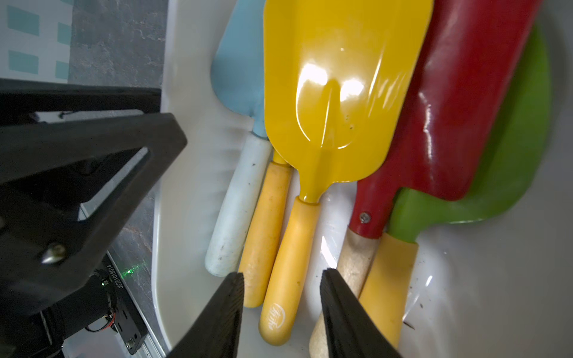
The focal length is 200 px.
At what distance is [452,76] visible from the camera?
0.075 meters

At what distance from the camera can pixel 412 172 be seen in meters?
0.093

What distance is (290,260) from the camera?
13.2 centimetres

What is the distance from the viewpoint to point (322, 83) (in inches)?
3.78

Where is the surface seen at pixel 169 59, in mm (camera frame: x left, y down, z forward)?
(59, -56, 104)

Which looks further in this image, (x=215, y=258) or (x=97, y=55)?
(x=97, y=55)

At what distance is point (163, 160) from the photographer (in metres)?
0.098

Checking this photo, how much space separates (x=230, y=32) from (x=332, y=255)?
0.468 feet

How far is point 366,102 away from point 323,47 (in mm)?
30

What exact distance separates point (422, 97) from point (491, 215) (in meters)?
0.058

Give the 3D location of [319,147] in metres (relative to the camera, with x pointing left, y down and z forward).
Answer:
(-0.020, -0.014, 0.108)

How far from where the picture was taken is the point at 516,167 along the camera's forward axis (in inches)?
3.10

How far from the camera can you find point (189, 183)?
129 mm

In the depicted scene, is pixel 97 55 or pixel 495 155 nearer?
pixel 495 155

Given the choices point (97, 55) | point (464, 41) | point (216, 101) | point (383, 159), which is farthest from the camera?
point (97, 55)

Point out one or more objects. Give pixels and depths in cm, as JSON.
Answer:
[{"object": "yellow shovel", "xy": [335, 78], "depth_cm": 9.3}]

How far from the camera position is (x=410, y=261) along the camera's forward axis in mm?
104

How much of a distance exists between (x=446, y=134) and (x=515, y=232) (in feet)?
0.196
